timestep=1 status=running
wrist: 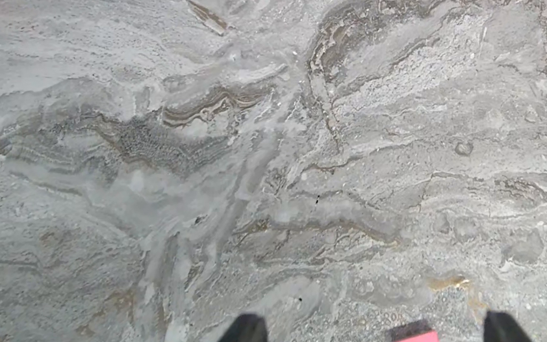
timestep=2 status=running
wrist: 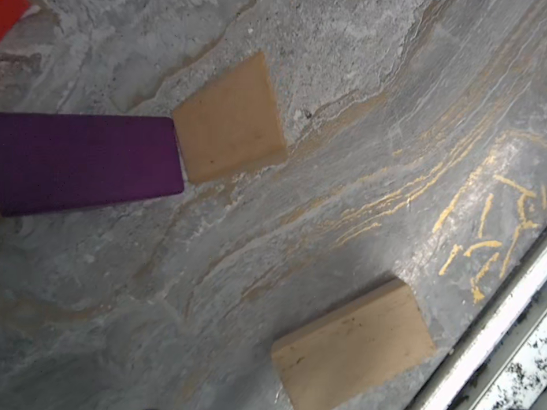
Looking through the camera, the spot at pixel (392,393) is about 15.9 cm away.
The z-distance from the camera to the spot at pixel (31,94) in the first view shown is 40.1 cm.
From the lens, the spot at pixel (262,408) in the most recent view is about 16.4 cm away.
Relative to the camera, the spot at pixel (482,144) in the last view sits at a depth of 15.3 cm.
